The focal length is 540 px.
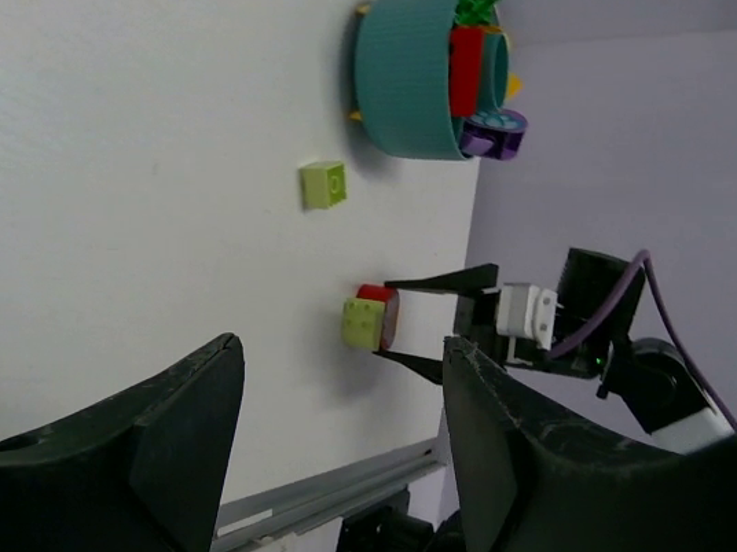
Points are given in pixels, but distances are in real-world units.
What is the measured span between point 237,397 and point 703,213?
869 millimetres

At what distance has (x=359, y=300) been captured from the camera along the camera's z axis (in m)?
0.51

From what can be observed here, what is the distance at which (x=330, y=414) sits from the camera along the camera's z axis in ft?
1.67

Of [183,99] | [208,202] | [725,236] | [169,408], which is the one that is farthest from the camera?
[725,236]

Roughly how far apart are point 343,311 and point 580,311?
21.3cm

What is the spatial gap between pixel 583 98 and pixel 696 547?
3.219ft

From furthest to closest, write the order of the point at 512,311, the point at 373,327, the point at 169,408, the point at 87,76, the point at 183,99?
1. the point at 373,327
2. the point at 512,311
3. the point at 183,99
4. the point at 87,76
5. the point at 169,408

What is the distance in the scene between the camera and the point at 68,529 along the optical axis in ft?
0.20

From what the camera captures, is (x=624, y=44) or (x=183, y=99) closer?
(x=183, y=99)

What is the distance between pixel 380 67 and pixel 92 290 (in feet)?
0.93

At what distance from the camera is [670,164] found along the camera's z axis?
0.84 m

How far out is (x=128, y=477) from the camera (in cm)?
7.5

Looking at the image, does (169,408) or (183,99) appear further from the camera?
(183,99)

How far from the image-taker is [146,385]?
10.3cm

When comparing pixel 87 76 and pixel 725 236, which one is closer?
pixel 87 76

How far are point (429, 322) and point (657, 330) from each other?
353mm

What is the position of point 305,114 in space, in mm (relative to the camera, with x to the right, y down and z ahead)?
(-48, -123, 414)

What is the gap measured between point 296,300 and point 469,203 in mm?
497

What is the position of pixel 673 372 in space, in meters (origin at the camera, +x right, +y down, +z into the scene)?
(0.259, 0.083, 0.458)

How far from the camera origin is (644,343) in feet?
1.59

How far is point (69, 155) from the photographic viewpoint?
0.24 meters

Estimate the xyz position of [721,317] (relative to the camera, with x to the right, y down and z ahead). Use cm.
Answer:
(51.0, 6.1, 77.9)

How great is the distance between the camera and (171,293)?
0.31 metres
